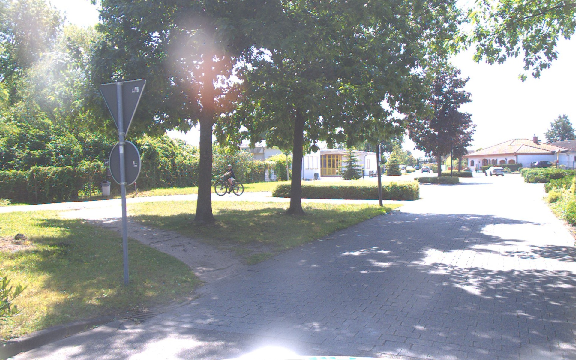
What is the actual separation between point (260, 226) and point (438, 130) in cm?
3460

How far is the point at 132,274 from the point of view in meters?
7.35

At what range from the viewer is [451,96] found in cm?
4284

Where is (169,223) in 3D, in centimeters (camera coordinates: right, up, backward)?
(-344, -122, -1356)

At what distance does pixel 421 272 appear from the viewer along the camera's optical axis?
7.30m

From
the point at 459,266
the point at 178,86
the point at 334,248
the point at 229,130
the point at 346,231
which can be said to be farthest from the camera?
the point at 229,130

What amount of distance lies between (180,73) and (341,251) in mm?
6643

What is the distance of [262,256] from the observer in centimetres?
885

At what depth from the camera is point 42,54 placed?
34.4ft

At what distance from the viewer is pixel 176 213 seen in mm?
16314

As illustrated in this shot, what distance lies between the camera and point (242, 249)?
966 centimetres

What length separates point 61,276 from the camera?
7.19 m

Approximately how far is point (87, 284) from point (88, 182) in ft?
66.3

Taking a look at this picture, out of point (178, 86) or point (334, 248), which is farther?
point (178, 86)

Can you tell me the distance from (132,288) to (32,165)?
74.4ft

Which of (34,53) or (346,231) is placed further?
(346,231)

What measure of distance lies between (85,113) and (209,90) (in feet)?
16.0

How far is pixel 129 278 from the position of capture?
676 centimetres

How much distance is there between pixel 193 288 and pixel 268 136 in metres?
10.9

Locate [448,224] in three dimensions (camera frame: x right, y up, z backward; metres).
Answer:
(4.18, -1.21, -12.99)

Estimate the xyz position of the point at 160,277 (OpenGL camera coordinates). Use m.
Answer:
(-1.93, -1.41, -7.08)

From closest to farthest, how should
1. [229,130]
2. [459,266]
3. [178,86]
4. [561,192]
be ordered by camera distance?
1. [459,266]
2. [178,86]
3. [229,130]
4. [561,192]
